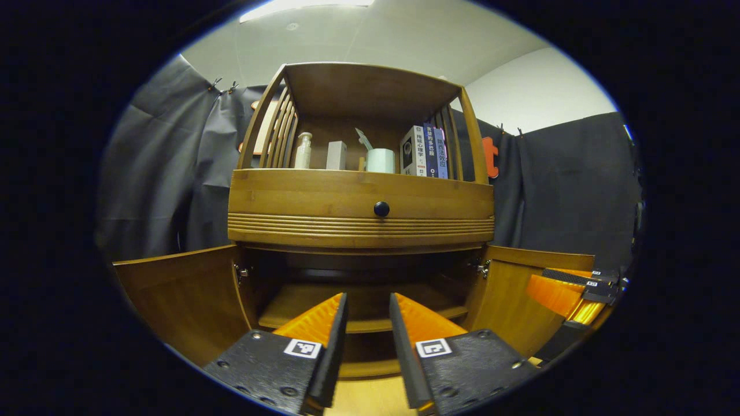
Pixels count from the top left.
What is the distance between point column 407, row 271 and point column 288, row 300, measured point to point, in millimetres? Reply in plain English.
Between point column 407, row 271 and point column 288, row 300, the distance is 473mm.

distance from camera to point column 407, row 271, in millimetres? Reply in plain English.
Point column 407, row 271 sits 703mm from the camera.

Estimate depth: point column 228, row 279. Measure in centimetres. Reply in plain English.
From where the picture was taken, point column 228, row 279 is about 21.0cm away.

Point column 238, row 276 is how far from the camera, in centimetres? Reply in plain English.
Measured from the camera, point column 238, row 276 is 24.4cm away.

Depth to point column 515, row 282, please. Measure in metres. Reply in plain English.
Along the camera's viewing axis, point column 515, row 282 is 0.241m out.

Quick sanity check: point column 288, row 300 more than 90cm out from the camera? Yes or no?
no

